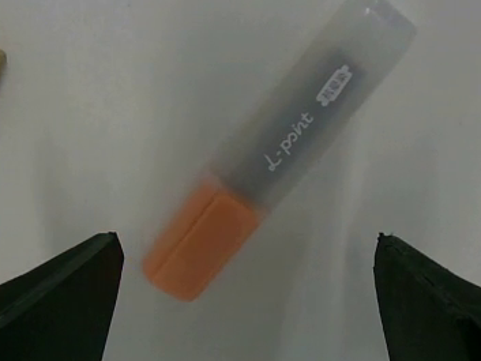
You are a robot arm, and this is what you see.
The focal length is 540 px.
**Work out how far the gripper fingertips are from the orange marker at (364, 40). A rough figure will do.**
7 cm

